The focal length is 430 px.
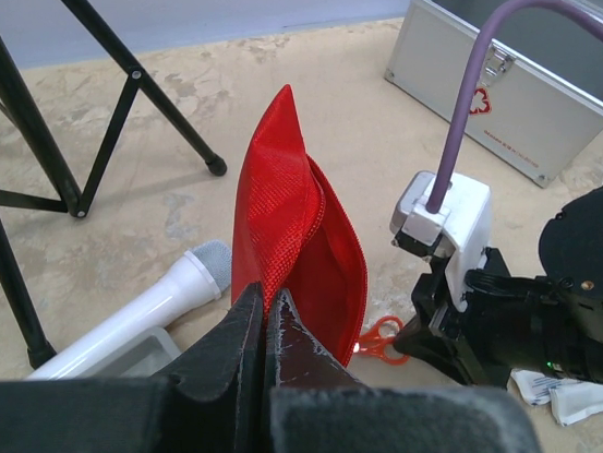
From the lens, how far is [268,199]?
0.503 ft

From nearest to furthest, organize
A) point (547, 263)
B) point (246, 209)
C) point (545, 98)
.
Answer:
point (246, 209) < point (547, 263) < point (545, 98)

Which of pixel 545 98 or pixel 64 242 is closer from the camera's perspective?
pixel 64 242

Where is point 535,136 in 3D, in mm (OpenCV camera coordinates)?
(263, -100, 480)

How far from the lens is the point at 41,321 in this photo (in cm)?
35.1

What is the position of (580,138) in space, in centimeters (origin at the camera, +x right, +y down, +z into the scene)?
(29.2, -9.2, 44.6)

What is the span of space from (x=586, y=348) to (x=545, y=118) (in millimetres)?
319

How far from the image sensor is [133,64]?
309mm

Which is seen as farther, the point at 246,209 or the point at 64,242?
the point at 64,242

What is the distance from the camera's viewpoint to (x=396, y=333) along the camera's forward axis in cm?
38.7

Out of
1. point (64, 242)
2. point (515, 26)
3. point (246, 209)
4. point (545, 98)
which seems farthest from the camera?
point (515, 26)

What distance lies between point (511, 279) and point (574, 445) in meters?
0.20

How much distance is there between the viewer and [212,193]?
44.4 centimetres

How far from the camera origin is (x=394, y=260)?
43.0cm

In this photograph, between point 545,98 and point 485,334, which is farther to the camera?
point 545,98

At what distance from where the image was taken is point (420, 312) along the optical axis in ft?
0.93

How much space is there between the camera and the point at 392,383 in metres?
0.36

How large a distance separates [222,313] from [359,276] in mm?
212

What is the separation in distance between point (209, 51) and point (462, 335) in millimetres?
486

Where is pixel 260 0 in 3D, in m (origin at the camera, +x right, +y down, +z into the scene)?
(-0.059, -0.319, 0.595)

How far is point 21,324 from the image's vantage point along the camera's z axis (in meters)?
0.30

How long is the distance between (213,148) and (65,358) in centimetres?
26.1

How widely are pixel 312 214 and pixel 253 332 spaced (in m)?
0.06
